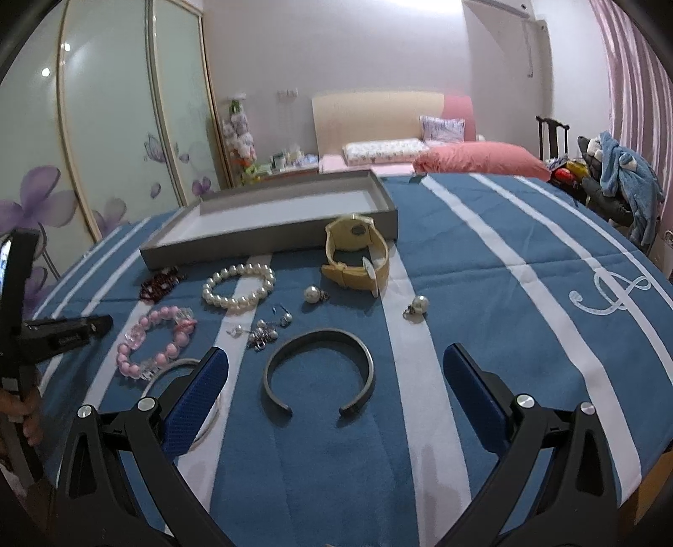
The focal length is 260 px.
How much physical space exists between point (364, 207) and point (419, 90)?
2221mm

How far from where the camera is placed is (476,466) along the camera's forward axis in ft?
0.287

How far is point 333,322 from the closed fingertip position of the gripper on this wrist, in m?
0.057

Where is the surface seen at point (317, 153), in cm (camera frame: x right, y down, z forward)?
(-16.3, -105.4, 212.7)

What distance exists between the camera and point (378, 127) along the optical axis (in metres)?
1.955

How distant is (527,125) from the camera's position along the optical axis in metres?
1.873

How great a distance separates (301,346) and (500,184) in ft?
1.591

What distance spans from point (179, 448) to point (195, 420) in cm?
1.4

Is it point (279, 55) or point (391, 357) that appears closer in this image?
point (391, 357)

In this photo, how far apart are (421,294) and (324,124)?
7.113 ft

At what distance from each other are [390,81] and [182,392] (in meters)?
2.465

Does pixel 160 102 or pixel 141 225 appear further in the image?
pixel 160 102

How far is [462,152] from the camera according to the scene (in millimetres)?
1075

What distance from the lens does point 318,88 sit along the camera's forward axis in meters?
1.809

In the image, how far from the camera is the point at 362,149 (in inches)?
72.37

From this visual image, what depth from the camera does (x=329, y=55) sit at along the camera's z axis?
1.631 m

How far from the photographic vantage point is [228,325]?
0.195 m

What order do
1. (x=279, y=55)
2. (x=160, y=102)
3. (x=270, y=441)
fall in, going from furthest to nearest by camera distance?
(x=279, y=55), (x=160, y=102), (x=270, y=441)

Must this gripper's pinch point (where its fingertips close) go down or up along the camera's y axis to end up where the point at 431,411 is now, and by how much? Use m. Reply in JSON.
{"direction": "down", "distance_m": 0.039}

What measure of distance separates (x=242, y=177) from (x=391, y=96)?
4.819 feet

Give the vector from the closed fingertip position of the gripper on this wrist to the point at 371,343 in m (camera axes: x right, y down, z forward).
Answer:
(0.022, 0.010, 0.037)

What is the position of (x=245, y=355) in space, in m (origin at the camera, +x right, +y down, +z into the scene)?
(-0.064, 0.058, 0.169)

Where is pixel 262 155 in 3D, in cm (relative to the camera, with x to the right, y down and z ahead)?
(-66.5, -106.7, 211.5)

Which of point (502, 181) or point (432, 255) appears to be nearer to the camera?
point (432, 255)

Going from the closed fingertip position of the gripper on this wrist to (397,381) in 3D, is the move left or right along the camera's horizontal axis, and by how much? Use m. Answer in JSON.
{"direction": "right", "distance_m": 0.035}

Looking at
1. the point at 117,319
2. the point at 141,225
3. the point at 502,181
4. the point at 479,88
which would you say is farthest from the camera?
the point at 479,88

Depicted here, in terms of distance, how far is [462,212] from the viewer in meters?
0.319
